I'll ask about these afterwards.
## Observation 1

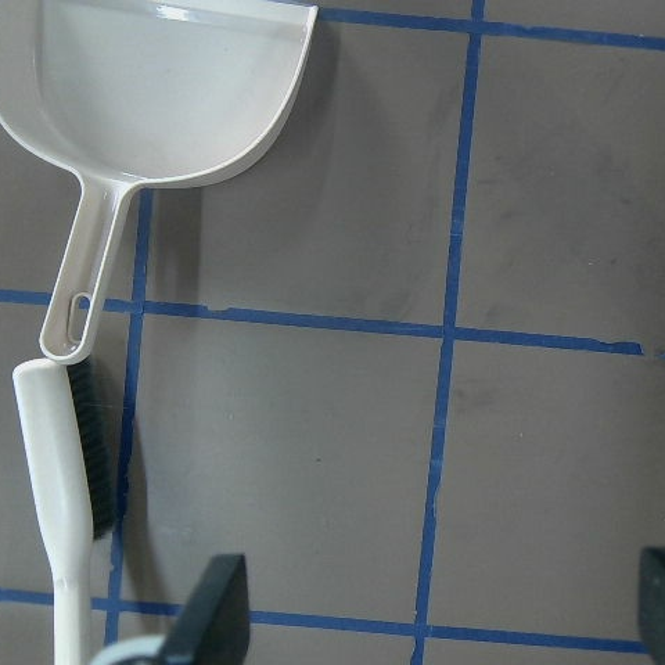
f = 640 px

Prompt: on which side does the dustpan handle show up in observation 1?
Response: Left.

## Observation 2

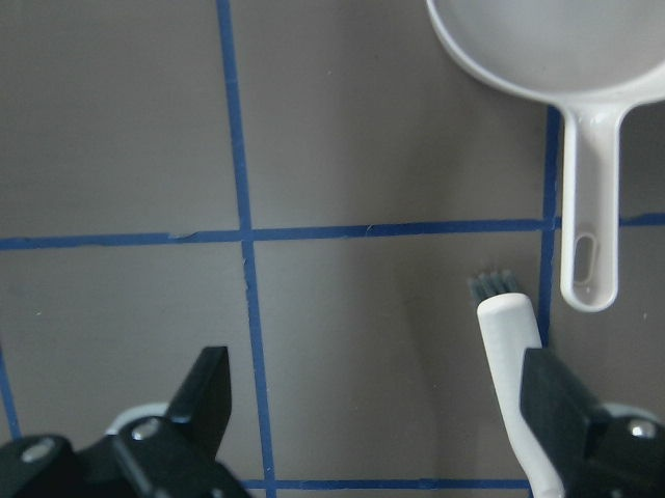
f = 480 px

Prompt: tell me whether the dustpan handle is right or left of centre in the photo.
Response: Right.

